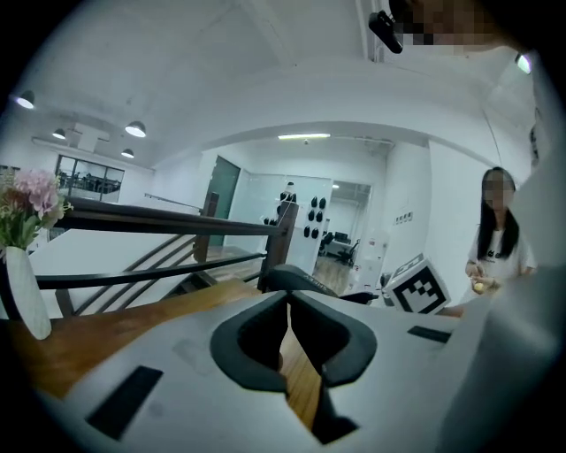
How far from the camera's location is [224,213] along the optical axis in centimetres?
354.3

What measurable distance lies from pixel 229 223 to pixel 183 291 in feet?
5.68

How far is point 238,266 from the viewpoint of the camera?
8.600ft

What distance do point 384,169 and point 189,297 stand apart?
3654 mm

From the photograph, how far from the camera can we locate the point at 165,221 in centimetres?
36.1

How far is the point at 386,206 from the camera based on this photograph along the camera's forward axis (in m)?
2.18

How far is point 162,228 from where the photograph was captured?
0.36 metres

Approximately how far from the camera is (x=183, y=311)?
12.58 inches

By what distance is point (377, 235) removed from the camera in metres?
1.79

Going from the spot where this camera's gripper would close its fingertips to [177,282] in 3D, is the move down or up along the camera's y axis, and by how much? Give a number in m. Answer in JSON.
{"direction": "down", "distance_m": 0.777}

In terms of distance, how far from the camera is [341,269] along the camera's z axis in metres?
4.00

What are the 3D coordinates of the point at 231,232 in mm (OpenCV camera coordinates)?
(-283, 33, 665)

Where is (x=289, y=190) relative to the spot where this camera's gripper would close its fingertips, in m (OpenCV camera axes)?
(0.029, -0.379, 1.100)

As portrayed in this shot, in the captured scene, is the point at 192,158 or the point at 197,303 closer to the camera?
the point at 197,303

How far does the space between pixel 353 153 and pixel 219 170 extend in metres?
3.34

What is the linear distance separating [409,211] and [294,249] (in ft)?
8.15

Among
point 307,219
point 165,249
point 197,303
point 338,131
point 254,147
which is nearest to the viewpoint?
point 197,303

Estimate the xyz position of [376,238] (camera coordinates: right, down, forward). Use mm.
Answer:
(1372, 191, 1795)

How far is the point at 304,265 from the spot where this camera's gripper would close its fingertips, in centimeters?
317.2

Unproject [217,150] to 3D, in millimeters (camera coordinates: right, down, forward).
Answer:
(-1651, -1811, 2767)

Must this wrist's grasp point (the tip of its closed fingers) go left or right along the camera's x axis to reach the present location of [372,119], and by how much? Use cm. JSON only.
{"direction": "right", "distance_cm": 80.7}

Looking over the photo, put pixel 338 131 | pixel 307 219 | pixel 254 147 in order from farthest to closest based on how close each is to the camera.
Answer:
pixel 254 147
pixel 307 219
pixel 338 131

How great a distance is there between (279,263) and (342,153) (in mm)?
3010

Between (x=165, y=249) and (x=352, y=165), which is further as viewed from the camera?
(x=352, y=165)

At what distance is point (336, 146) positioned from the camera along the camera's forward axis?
2928mm

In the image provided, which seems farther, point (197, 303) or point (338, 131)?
point (338, 131)

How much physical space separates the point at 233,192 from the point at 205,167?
3.632 ft
